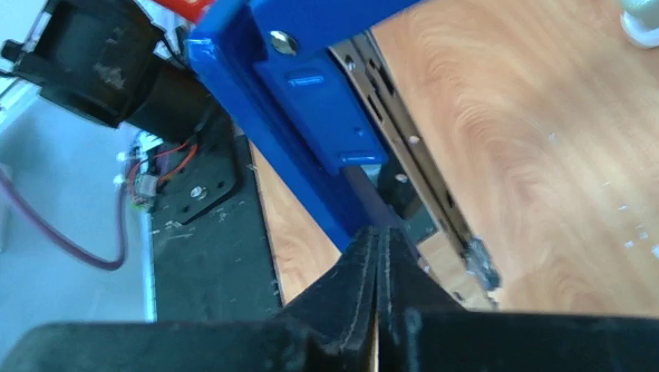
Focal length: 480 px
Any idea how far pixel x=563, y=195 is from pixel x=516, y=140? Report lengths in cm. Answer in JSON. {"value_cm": 4.3}
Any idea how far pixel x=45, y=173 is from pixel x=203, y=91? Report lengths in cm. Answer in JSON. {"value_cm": 30.5}
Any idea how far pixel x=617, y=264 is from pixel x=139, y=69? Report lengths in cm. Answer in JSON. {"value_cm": 33.7}
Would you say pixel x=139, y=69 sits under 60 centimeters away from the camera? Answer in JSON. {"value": true}
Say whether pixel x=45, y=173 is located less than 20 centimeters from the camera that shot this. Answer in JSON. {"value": false}
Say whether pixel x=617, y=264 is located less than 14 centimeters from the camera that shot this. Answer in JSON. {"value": false}
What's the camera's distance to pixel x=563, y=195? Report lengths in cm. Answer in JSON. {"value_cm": 23.8}
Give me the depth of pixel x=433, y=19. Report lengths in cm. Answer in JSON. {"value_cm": 33.0}
